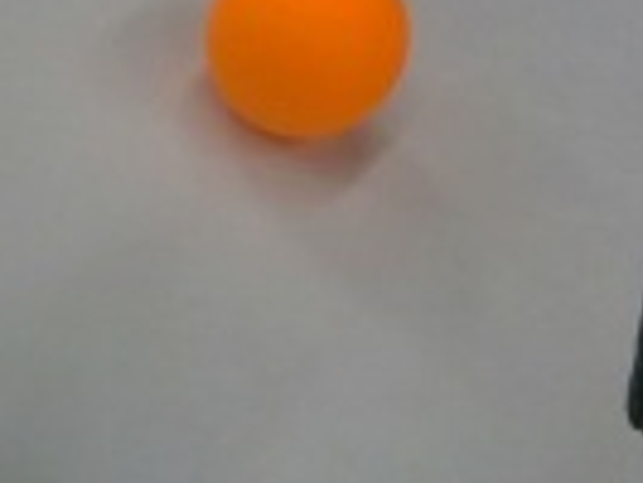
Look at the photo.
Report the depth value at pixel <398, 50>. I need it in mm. 209
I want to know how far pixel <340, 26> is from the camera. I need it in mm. 200
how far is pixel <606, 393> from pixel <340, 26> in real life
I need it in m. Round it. 0.08
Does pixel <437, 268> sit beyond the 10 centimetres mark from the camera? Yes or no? Yes
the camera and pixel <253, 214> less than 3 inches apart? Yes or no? No
